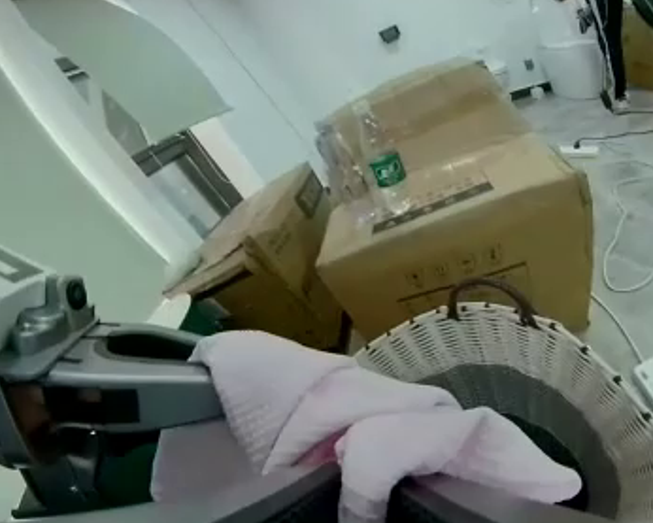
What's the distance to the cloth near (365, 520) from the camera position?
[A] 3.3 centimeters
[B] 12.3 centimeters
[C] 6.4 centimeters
[C]

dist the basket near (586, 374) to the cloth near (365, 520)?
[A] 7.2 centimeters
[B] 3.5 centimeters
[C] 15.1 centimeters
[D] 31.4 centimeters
[D]

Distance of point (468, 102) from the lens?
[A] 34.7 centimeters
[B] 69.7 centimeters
[B]

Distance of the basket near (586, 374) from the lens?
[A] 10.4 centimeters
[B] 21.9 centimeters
[B]

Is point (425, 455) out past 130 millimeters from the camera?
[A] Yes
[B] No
[B]

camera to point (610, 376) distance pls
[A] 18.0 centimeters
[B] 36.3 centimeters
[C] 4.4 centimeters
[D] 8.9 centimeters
[A]

